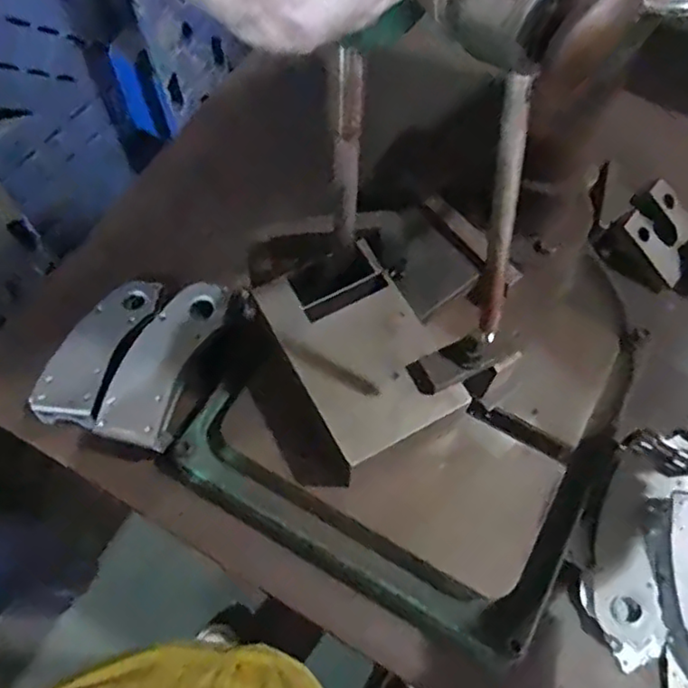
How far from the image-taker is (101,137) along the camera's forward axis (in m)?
1.036

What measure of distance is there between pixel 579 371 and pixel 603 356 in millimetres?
33

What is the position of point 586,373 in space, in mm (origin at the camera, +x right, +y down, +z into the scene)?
(237, 29, 619)

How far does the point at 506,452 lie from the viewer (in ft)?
1.892

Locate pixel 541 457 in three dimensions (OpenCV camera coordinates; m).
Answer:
(0.179, 0.103, 0.570)

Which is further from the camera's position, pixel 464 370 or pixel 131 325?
pixel 131 325

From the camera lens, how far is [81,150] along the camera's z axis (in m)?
1.023

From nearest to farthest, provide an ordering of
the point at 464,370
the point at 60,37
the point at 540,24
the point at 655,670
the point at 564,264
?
the point at 540,24, the point at 464,370, the point at 655,670, the point at 564,264, the point at 60,37

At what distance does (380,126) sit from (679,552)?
585 mm

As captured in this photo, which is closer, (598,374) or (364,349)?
(364,349)

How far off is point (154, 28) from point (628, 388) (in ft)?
2.576

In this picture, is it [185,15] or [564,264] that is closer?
[564,264]

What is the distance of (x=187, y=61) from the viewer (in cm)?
96.1

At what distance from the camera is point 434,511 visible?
0.578 m

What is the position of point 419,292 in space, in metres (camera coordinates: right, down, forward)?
(0.080, -0.054, 0.667)

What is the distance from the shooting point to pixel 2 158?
0.933 m

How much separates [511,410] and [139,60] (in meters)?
0.813

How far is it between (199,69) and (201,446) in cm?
64.7

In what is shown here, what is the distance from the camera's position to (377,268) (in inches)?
22.47

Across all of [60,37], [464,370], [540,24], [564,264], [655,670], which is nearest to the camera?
[540,24]

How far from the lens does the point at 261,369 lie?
0.593 metres

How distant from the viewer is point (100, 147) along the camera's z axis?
1045 millimetres

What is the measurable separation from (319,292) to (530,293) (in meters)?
0.229
